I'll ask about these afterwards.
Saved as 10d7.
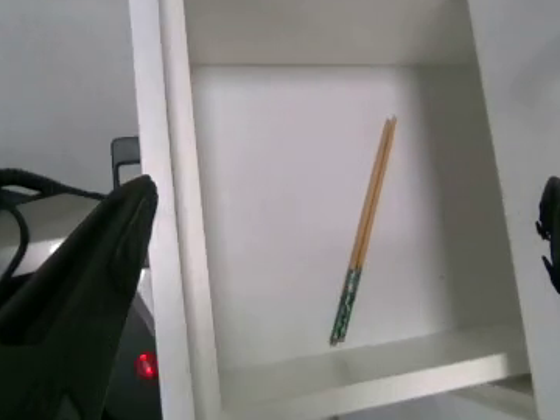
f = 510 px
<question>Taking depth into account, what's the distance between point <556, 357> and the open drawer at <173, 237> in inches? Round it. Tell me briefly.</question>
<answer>approx 9 in</answer>
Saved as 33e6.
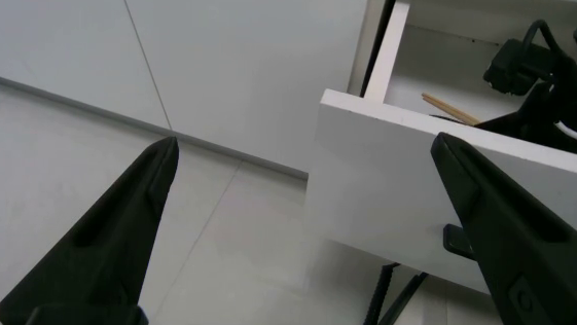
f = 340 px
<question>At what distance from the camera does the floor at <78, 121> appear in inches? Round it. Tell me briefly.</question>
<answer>I'd say 37 in.</answer>
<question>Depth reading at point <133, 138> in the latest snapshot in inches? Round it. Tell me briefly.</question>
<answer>The depth is 36 in.</answer>
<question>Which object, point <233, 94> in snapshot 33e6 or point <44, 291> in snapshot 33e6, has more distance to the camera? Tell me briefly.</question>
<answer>Point <233, 94> in snapshot 33e6 is deeper.</answer>
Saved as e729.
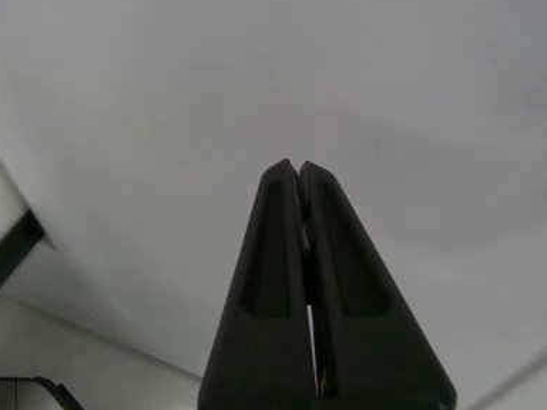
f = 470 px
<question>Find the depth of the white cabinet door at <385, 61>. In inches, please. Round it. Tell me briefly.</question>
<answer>The camera is 6 in from the white cabinet door at <385, 61>.</answer>
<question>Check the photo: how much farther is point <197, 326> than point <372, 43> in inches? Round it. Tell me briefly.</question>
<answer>It's 11 in farther away.</answer>
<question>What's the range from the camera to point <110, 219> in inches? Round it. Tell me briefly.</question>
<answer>13 in or so.</answer>
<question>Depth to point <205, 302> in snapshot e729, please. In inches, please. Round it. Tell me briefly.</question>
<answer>That's 15 in.</answer>
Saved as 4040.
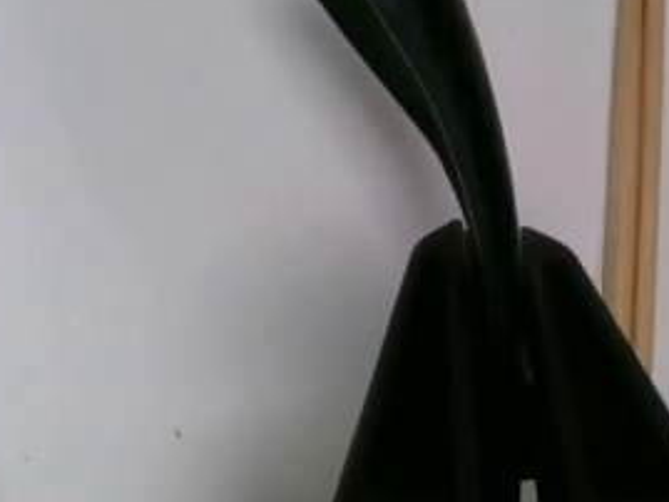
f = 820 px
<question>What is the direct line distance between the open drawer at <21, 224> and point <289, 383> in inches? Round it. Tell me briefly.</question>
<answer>Somewhere around 3 in.</answer>
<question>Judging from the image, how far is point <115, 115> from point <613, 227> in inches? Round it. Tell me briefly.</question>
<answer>5 in</answer>
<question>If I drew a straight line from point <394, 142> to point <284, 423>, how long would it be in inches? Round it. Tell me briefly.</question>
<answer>About 3 in apart.</answer>
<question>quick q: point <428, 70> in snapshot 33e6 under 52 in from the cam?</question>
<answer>yes</answer>
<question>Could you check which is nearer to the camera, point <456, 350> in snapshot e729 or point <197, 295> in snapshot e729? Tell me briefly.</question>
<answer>Going with point <456, 350> in snapshot e729.</answer>
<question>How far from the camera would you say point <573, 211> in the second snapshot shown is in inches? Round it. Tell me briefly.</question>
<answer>Point <573, 211> in the second snapshot shown sits about 9 in away.</answer>
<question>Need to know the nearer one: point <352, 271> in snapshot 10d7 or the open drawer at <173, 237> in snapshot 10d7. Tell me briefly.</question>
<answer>Closer: the open drawer at <173, 237> in snapshot 10d7</answer>
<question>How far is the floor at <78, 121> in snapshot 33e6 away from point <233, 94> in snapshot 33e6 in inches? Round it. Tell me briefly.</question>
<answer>About 24 in.</answer>
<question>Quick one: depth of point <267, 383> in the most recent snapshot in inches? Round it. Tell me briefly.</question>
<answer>The depth is 7 in.</answer>
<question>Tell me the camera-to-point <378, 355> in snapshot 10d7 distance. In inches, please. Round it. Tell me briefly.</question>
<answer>About 17 in from the camera.</answer>
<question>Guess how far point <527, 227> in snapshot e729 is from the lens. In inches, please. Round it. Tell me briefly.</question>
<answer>That's 8 in.</answer>
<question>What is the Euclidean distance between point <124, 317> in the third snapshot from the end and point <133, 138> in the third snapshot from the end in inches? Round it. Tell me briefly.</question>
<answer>Roughly 37 in.</answer>
